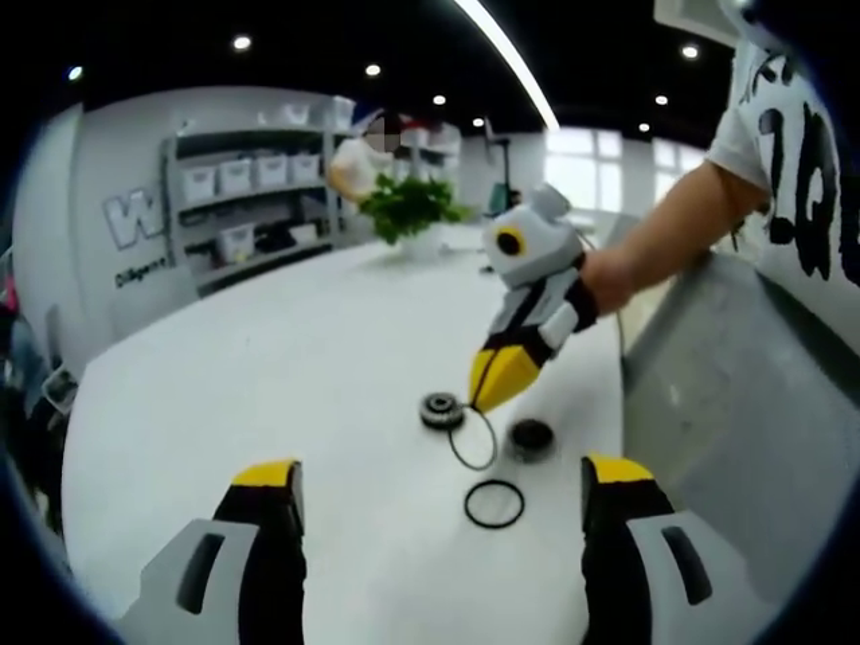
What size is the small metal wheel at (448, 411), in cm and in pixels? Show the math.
True span ≈ 4.1 cm
Edges: (419, 411), (464, 411)
Apparent span = 464 - 419 = 45 px
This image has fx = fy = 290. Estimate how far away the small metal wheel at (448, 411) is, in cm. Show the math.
Distance = focal length · true span / apparent span = 290 · 4.1 / 45 = 26.4 cm
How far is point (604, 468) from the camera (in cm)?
8.7
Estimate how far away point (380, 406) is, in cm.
29.1
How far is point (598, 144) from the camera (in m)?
3.402
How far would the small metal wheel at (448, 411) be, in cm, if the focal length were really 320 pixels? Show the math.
Distance = focal length · true span / apparent span = 320 · 4.1 / 45 = 29.2 cm
